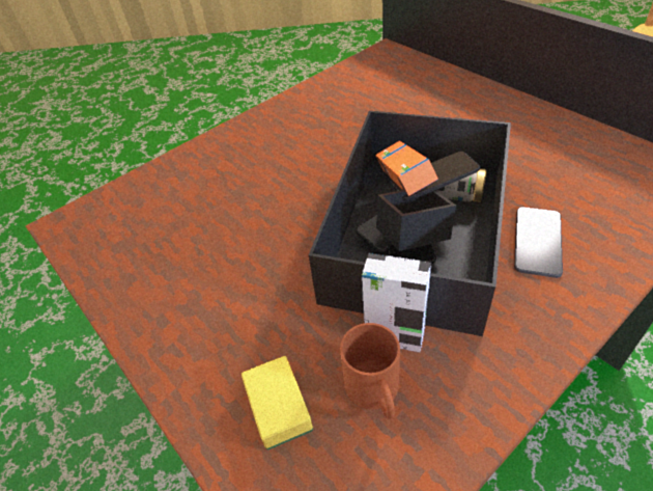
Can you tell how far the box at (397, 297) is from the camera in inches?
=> The box at (397, 297) sits about 25.7 inches away.
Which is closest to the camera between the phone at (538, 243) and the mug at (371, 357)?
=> The mug, by the look of it.
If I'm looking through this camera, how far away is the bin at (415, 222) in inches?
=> The depth is 30.8 inches.
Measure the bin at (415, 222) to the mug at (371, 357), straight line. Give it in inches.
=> ~8.6 inches
